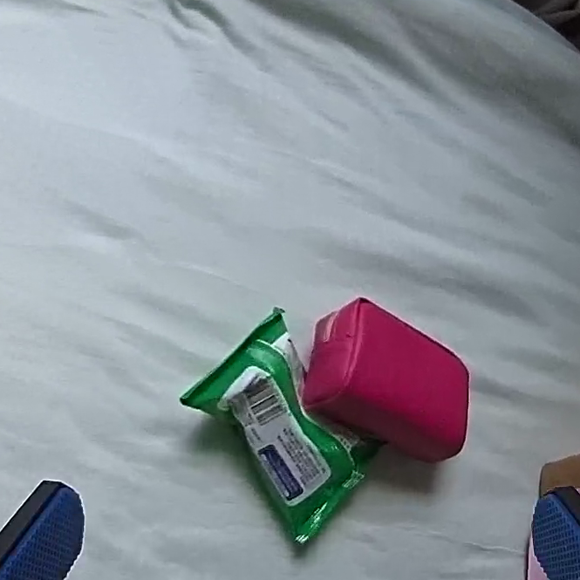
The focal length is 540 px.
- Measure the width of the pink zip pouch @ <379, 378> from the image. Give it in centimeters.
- 6.7 cm.
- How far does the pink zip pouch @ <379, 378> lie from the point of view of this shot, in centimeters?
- 28.0 cm.
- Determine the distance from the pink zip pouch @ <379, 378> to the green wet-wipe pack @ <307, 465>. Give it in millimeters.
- 59 mm.
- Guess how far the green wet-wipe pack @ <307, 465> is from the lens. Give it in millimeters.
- 272 mm.
